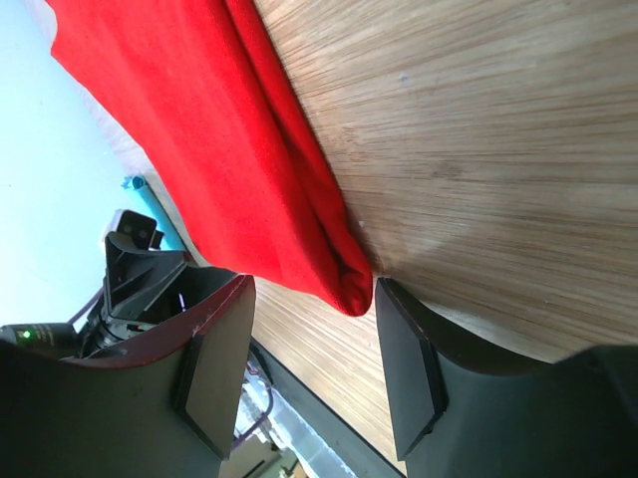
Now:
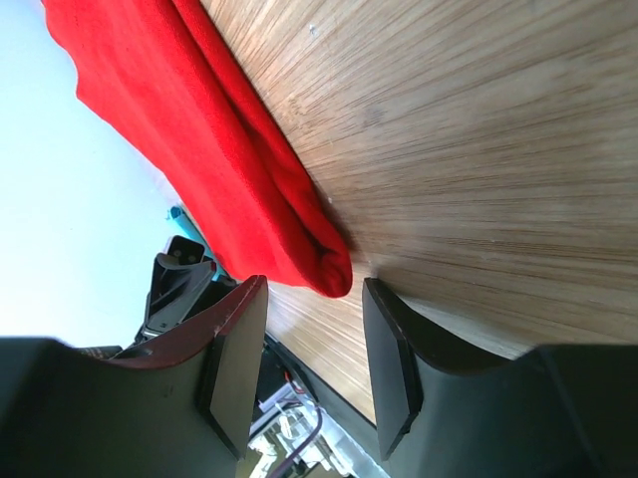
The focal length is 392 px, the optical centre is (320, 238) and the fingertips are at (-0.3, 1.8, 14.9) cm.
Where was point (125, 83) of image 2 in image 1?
[127, 57]
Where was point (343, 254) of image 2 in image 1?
[367, 276]
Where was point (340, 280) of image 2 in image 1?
[362, 301]
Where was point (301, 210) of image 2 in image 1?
[332, 231]
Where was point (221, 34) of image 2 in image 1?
[274, 44]
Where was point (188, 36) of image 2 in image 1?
[238, 40]
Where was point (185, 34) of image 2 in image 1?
[235, 37]
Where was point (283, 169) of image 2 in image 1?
[320, 189]
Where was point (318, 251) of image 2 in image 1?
[340, 269]
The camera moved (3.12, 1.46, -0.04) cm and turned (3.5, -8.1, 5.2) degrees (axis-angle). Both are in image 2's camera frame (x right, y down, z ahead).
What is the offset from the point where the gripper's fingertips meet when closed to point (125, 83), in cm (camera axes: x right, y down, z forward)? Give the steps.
Same point in image 1: (127, 57)
Lens distortion: small
Corrected for the turn = (127, 57) rotated by (-3.5, 8.1, -5.2) degrees = (182, 109)
Shift in x = 182 - 125 = 57 px
Pixels from centre = 182 - 320 = -138 px
Depth = (focal length · move right - pixels from centre · move ahead) / shift = (392 · 3.12 - (-138) · (-0.04)) / 57 = (1223.04 - 5.52) / 57 = 1217.52 / 57 = 21.4 cm
Right of the camera ≈ -10.8 cm
Down from the camera ≈ -8.6 cm
Offset = (right, down, depth) - fingertips = (-10.8, -8.6, 21.4) - (-0.3, 1.8, 14.9) = (-10.5, -10.4, 6.5) cm
Between the fingers? no
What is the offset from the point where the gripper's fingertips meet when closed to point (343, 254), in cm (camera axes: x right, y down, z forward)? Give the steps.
Same point in image 1: (367, 276)
Lens distortion: small
Corrected for the turn = (367, 276) rotated by (-3.5, 8.1, -5.2) degrees = (430, 295)
Shift in x = 430 - 343 = 87 px
Pixels from centre = 430 - 320 = 110 px
Depth = (focal length · move right - pixels from centre · move ahead) / shift = (392 · 3.12 - 110 · (-0.04)) / 87 = (1223.04 - (-4.4)) / 87 = 1227.44 / 87 = 14.1 cm
Right of the camera = (x - centre x) · depth / focal length = (343 - 320) · 14.1 / 392 = 0.8 cm
Down from the camera = (y - centre y) · depth / focal length = (254 - 238) · 14.1 / 392 = 0.6 cm
Offset = (right, down, depth) - fingertips = (0.8, 0.6, 14.1) - (-0.3, 1.8, 14.9) = (1.1, -1.2, -0.8) cm
Between the fingers? maybe
